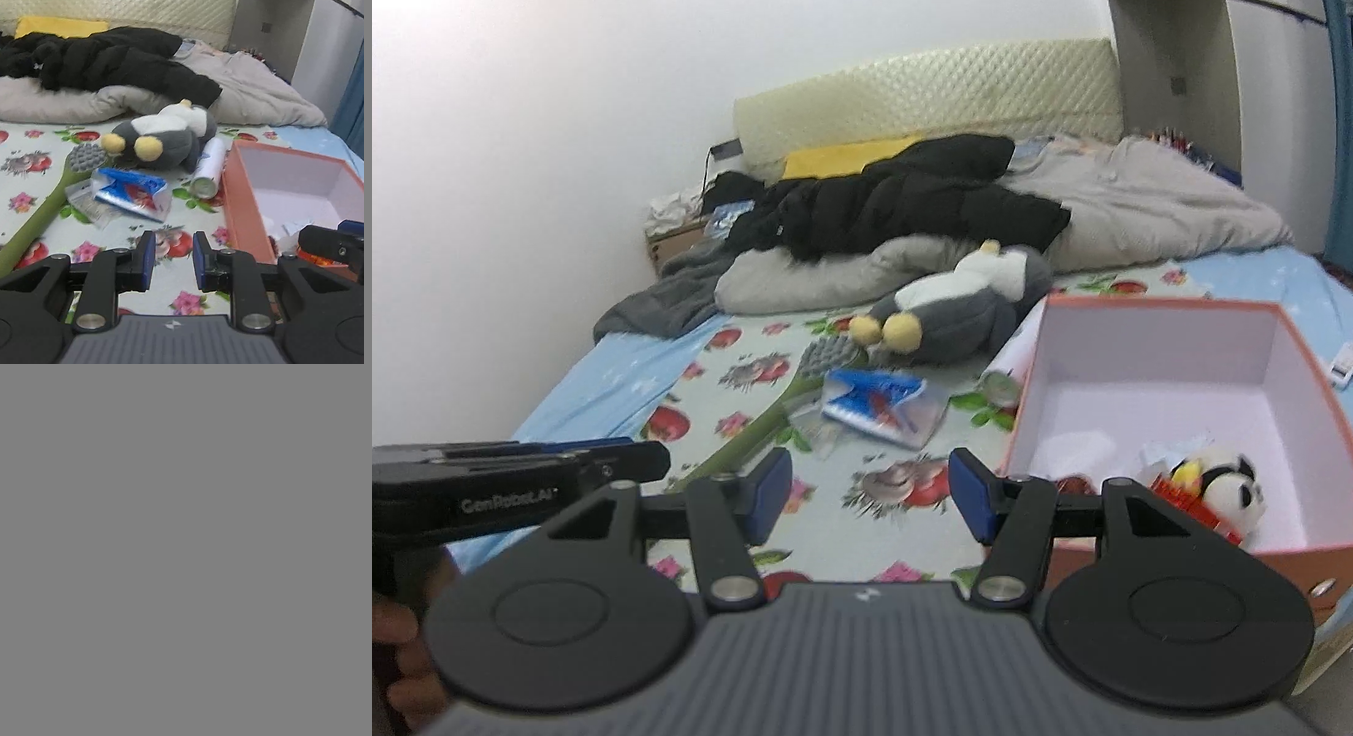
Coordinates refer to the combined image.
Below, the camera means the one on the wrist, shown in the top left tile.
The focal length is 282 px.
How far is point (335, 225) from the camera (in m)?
0.581
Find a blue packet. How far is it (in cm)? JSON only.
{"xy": [134, 194], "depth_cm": 53.5}
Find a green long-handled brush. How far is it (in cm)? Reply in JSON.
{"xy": [44, 207], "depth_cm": 46.0}
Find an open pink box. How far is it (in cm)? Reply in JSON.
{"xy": [299, 196], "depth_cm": 65.7}
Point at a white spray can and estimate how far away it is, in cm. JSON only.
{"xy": [209, 170], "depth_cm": 60.1}
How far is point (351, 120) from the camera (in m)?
2.301
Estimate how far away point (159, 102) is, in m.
0.816
